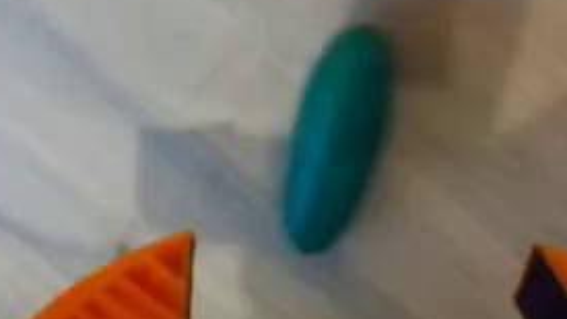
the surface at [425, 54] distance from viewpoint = 30.6 cm.
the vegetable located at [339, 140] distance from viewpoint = 28.5 cm.
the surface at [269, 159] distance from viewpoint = 31.5 cm.
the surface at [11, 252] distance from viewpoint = 32.5 cm.
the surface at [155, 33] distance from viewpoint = 30.4 cm.
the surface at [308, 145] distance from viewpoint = 28.8 cm.
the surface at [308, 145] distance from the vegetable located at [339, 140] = 1.2 cm.
